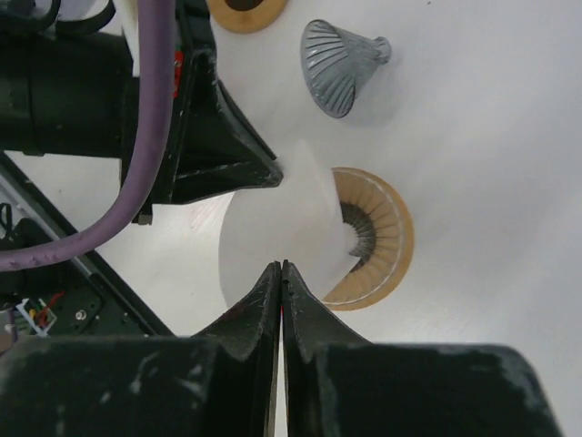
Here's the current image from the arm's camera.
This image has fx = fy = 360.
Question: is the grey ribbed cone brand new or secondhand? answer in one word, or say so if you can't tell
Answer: unknown

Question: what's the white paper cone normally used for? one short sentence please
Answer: it's normally used to hold coffee grounds while hot water drips through.

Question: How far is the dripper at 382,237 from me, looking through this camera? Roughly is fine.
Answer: 288 mm

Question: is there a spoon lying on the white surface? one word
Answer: no

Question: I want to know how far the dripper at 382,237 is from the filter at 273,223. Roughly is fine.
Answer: 97 mm

